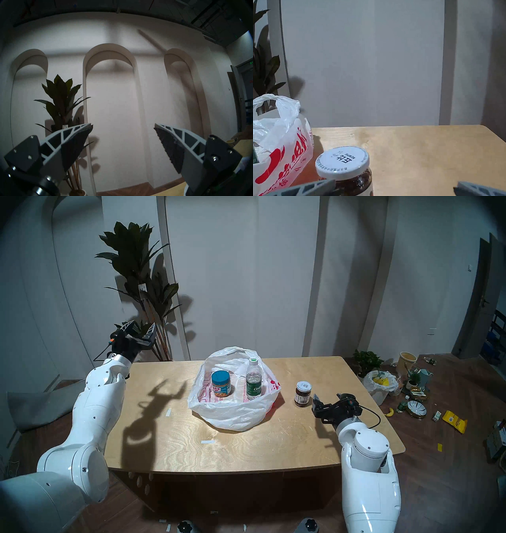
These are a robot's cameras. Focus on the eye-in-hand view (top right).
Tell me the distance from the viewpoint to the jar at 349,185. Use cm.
16.9 cm
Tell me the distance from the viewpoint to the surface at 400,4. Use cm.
132.5 cm
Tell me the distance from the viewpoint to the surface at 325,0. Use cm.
152.3 cm
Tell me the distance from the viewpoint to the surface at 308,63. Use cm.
162.8 cm
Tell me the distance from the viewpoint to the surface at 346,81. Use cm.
163.4 cm
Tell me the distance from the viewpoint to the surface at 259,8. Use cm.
136.4 cm
